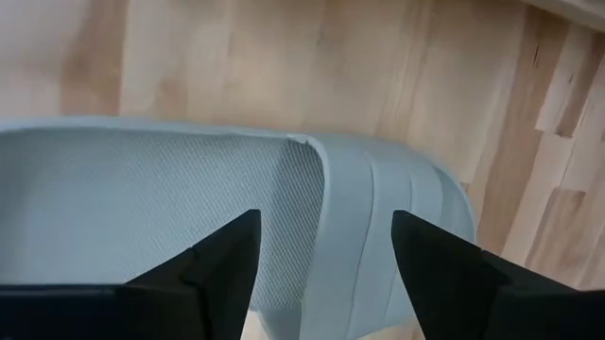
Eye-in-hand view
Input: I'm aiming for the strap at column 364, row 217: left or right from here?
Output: Right
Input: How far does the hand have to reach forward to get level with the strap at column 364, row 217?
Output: 1.9 cm
